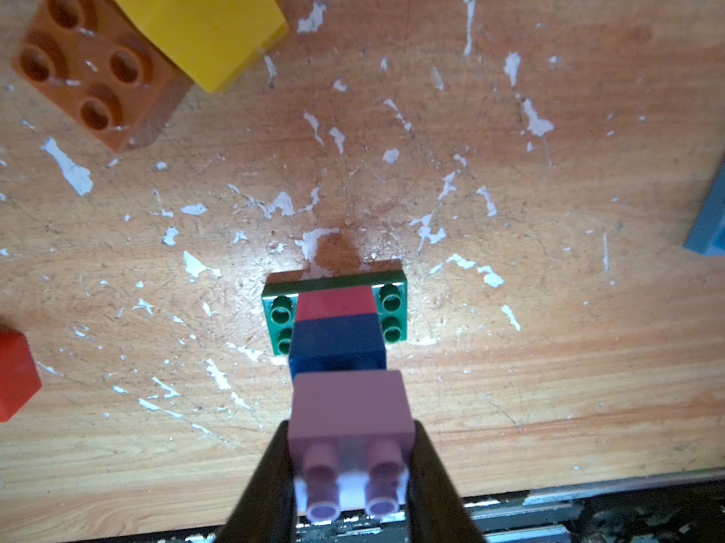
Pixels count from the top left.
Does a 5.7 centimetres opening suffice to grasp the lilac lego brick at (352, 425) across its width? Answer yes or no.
yes
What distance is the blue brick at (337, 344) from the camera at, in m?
0.100
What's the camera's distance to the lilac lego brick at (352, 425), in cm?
7.4
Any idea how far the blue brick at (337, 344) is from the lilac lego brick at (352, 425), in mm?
29
